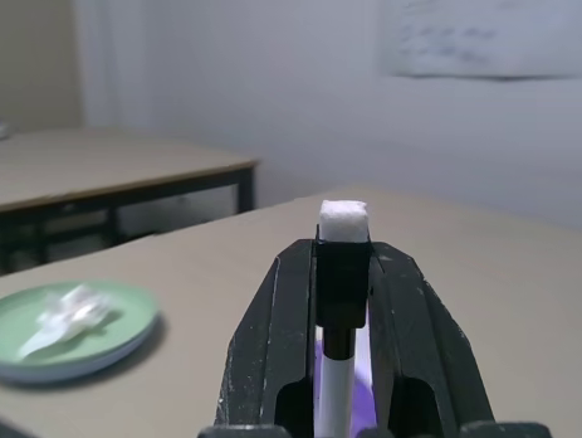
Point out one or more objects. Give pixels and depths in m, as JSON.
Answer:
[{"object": "pen", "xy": [334, 356], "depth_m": 0.131}]

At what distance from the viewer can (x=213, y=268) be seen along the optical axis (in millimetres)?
771

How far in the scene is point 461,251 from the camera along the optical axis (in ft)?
2.79

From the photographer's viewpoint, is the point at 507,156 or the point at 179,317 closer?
the point at 179,317

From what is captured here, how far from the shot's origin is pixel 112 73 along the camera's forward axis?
2.95m

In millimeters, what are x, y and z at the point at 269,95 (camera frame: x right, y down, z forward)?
(-86, -519, 2092)

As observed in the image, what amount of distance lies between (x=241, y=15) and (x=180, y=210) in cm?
100.2

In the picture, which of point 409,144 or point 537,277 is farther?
point 409,144

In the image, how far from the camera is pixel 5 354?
50.1 centimetres

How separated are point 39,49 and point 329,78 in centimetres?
178.1

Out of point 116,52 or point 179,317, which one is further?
point 116,52

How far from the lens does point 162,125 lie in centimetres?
277.5

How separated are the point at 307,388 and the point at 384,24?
1675 millimetres

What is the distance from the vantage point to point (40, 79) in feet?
8.98

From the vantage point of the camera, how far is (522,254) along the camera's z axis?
0.84 meters

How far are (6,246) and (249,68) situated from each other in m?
1.24

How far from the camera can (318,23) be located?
1.80 m

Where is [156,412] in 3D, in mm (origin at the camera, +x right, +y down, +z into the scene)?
(-120, 172, 450)
